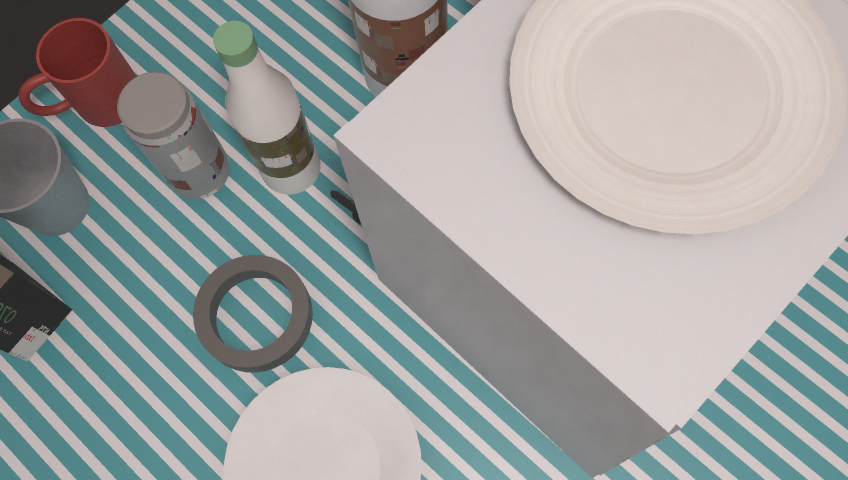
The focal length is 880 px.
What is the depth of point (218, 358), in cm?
78.4
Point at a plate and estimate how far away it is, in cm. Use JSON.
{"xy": [679, 106], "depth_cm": 53.5}
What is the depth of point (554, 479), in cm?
75.9
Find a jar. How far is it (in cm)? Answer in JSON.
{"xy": [173, 134], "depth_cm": 74.4}
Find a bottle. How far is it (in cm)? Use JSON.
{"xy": [266, 113], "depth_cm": 71.9}
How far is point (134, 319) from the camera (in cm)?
82.4
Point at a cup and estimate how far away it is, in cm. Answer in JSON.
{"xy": [32, 175], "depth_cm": 85.9}
